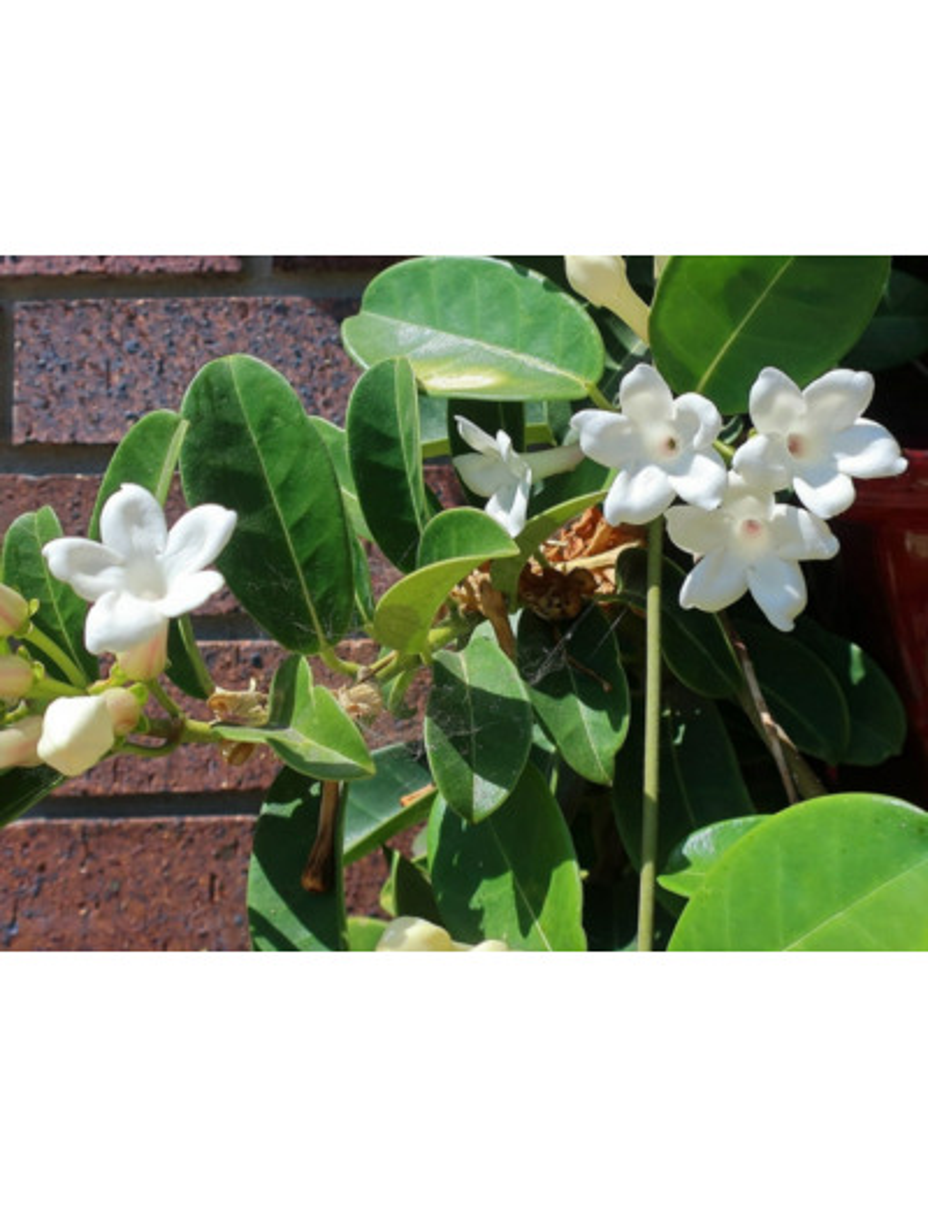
Between the green leaf at 272,502 and the flower cluster at 706,481, what's the distance in meters? Return JSON. Answer: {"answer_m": 0.141}
From where this photo was taken, how far away is the white flower bud at 75,734 in meters? Return JSON. Answer: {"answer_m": 0.602}
Along the viewing direction, how far away is the white flower at 140,567 in meters? Return JSON. Answer: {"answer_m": 0.615}
Depth to the green stem at 653,739, please. (in meters) Return JSON. Answer: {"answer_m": 0.673}
I'm trying to tell which is farther from the camera, the green leaf at 272,502 or the red brick at 163,358. Return JSON. Answer: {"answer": "red brick"}
I need the actual distance from the red brick at 163,358 to point 295,340, not the on-screen one. (in meters) Return JSON. Answer: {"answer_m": 0.059}
